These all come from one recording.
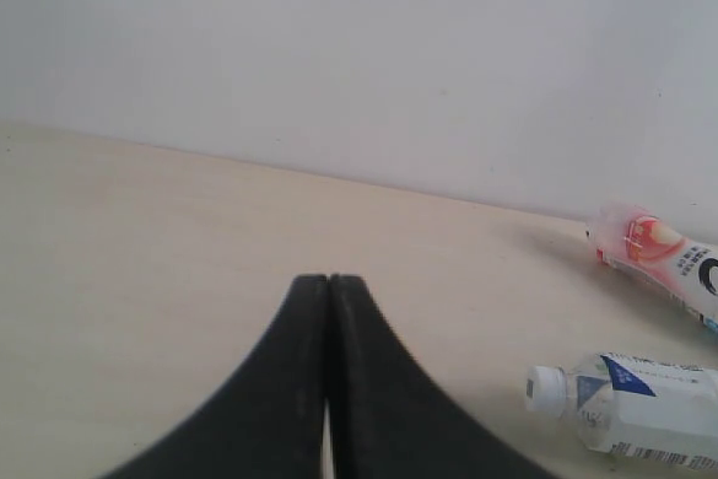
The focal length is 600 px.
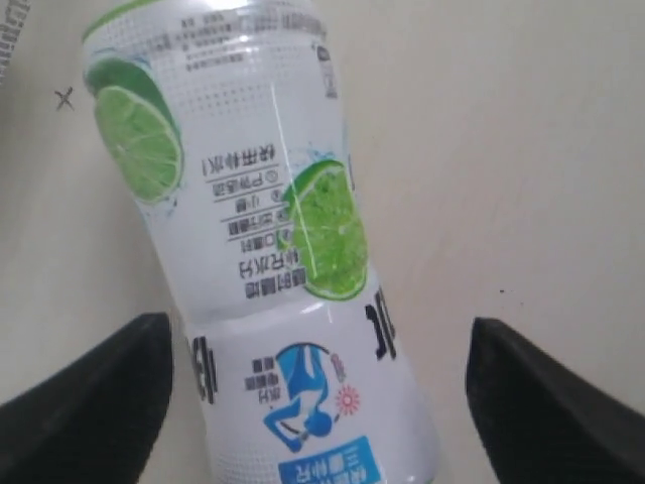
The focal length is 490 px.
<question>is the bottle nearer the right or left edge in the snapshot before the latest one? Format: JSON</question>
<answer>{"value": "right"}</answer>
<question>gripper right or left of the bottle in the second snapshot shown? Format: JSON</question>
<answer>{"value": "right"}</answer>
